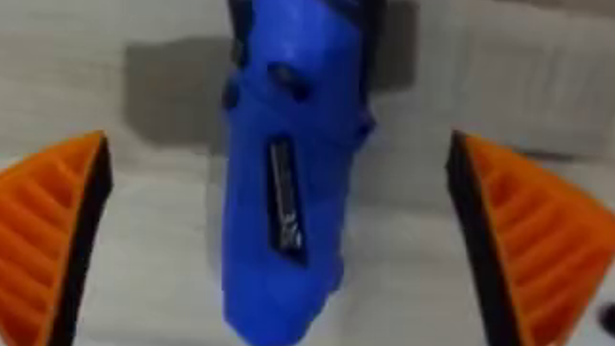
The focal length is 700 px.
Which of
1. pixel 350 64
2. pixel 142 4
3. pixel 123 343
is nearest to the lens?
pixel 350 64

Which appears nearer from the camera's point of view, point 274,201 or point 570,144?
point 274,201

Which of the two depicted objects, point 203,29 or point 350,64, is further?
point 203,29

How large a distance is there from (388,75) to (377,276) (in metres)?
0.091

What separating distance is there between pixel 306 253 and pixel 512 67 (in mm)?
113

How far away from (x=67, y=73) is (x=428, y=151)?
0.500ft

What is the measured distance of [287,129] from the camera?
24.7cm

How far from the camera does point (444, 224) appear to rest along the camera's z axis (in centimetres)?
30.7

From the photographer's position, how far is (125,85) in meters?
0.282

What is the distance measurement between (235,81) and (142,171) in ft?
0.229

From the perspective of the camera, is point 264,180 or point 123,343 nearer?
point 264,180

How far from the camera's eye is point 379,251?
1.019 ft

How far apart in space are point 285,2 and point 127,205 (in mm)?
120

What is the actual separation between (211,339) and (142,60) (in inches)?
5.22

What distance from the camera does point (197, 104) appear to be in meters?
0.286

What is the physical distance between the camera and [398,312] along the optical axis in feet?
1.054

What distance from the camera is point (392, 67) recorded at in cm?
28.3

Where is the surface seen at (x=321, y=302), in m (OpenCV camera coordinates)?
(0.005, 0.050, 0.272)

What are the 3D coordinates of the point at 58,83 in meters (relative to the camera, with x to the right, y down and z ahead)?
(-0.102, -0.037, 0.281)

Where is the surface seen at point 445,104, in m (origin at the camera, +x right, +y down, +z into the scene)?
(0.056, -0.028, 0.288)

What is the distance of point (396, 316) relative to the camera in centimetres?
32.2

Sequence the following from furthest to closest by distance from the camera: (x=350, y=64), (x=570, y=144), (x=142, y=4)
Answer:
1. (x=570, y=144)
2. (x=142, y=4)
3. (x=350, y=64)

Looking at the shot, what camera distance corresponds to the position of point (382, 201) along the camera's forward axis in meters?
0.302
